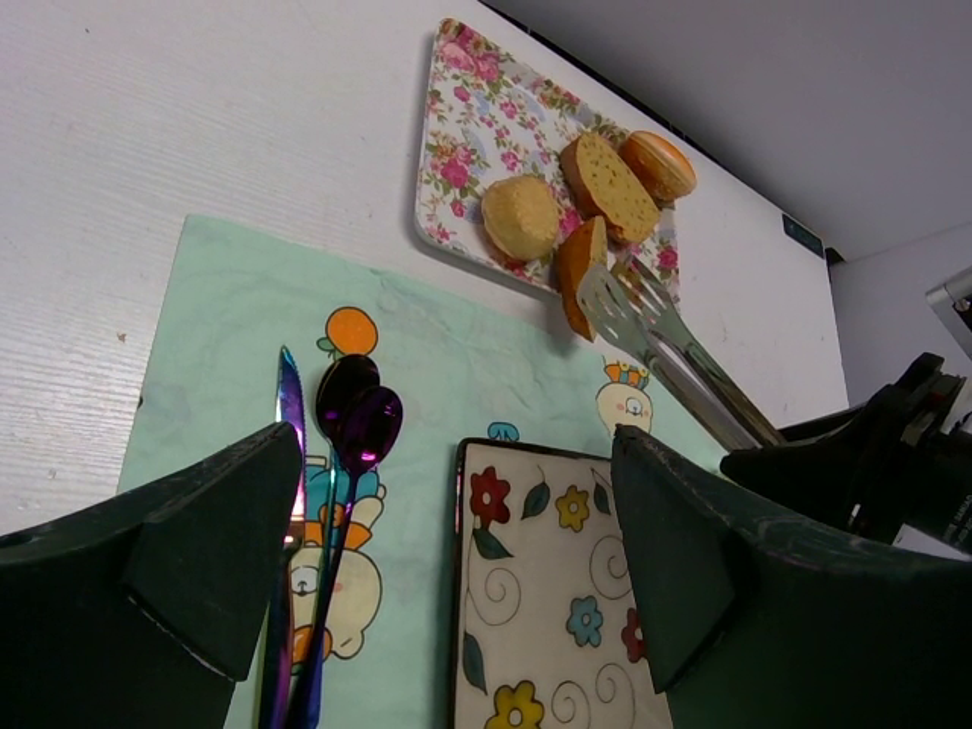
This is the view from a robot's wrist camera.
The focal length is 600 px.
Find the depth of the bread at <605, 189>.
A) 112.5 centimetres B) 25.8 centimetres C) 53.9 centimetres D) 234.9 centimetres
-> C
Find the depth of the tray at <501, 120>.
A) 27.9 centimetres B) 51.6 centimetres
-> B
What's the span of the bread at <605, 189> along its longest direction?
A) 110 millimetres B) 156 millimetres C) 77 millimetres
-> A
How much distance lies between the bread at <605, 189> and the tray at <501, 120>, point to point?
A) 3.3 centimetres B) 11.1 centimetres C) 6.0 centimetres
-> B
